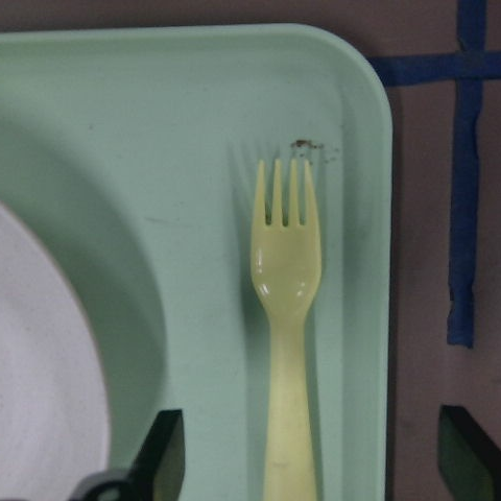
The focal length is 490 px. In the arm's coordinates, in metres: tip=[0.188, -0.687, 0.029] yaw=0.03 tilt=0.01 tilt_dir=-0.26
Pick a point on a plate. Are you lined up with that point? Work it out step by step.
Plate: pixel (24, 420)
Going straight down, the gripper lands at: (304, 394)
Error right in the picture ≈ -0.109 m
Error up in the picture ≈ -0.009 m
Picture right, in the arm's axes = (cos(yaw), sin(yaw)) = (cos(0.03), sin(0.03)) = (1.000, 0.030)
Picture up, in the arm's axes = (-sin(yaw), cos(yaw)) = (-0.030, 1.000)
Move = error right × picture right + error up × picture up = -0.109 × (1.000, 0.030) + (-0.009) × (-0.030, 1.000) = (-0.109, -0.012) m
Goal = tip + move = (0.188, -0.687) + (-0.109, -0.012) = (0.079, -0.699) m
Distance to move = √((-0.109)² + (-0.012)²) = 0.110 m
Lined up (within 0.02 m)? 0.110 ≥ 0.02, so no
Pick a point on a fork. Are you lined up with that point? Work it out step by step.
Fork: pixel (286, 260)
Going straight down, the gripper lands at: (304, 394)
Error right in the picture ≈ -0.005 m
Error up in the picture ≈ 0.053 m
Picture right, in the arm's axes = (cos(yaw), sin(yaw)) = (cos(0.03), sin(0.03)) = (1.000, 0.030)
Picture up, in the arm's axes = (-sin(yaw), cos(yaw)) = (-0.030, 1.000)
Move = error right × picture right + error up × picture up = -0.005 × (1.000, 0.030) + 0.053 × (-0.030, 1.000) = (-0.007, 0.053) m
Goal = tip + move = (0.188, -0.687) + (-0.007, 0.053) = (0.181, -0.634) m
Distance to move = √((-0.007)² + 0.053²) = 0.053 m
Lined up (within 0.02 m)? 0.053 ≥ 0.02, so no
